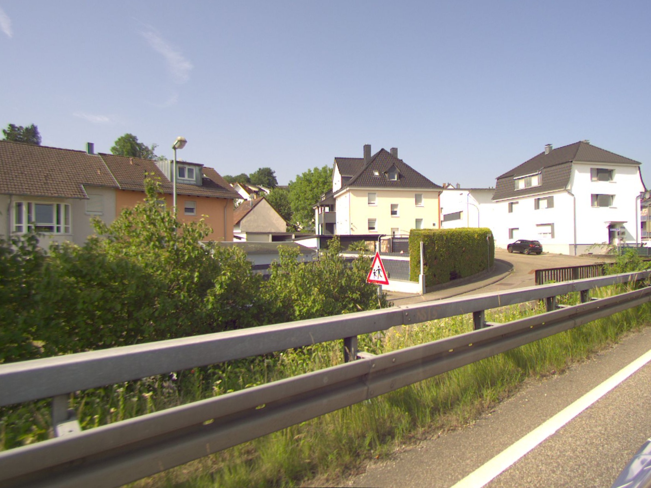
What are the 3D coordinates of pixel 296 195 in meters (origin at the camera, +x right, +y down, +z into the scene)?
(-5.38, -8.56, 74.73)

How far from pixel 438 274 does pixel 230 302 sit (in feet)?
63.4

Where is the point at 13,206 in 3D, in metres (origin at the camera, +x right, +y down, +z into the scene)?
(-16.69, -1.95, 22.08)

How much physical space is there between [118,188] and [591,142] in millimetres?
49623

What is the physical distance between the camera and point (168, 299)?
5.07 m

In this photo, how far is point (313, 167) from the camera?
2950 inches

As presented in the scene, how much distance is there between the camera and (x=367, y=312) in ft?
59.4

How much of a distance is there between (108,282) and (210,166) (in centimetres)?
3289

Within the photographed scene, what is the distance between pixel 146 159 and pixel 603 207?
151ft

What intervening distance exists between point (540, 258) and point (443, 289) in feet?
61.1

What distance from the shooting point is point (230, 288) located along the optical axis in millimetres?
5592

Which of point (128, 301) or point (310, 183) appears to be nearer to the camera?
point (128, 301)

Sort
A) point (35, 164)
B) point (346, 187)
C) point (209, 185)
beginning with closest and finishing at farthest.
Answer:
1. point (35, 164)
2. point (209, 185)
3. point (346, 187)

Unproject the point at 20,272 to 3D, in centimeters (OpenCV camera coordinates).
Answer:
(-307, 28, 417)

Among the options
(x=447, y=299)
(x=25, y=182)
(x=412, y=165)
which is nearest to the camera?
(x=447, y=299)

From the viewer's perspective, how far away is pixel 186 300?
483 centimetres

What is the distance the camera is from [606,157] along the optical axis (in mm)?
43717

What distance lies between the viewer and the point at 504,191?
173ft

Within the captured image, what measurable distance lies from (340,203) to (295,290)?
138 ft

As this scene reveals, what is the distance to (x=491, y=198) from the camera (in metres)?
64.4

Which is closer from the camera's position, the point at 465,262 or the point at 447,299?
the point at 447,299

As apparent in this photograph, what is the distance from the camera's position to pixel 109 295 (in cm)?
416

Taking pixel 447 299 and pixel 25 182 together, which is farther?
pixel 25 182
